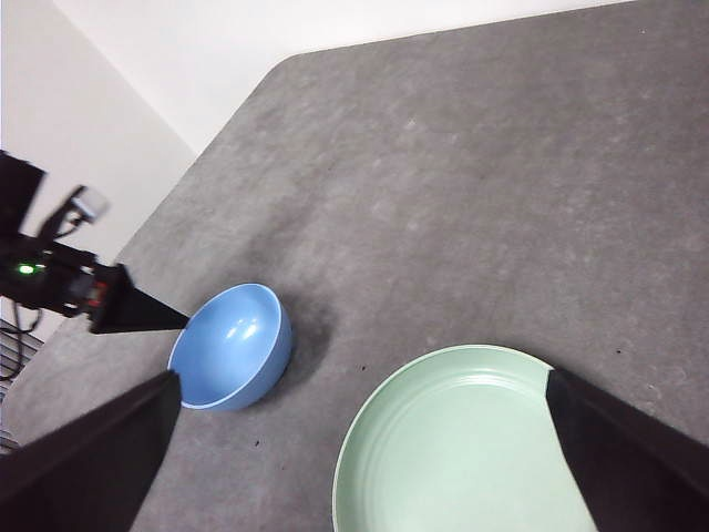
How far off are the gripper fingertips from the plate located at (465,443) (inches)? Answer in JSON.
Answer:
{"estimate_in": 11.1}
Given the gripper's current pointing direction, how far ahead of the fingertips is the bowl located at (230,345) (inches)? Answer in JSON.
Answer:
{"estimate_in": 14.5}
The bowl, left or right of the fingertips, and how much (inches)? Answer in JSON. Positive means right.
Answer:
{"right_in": -5.6}
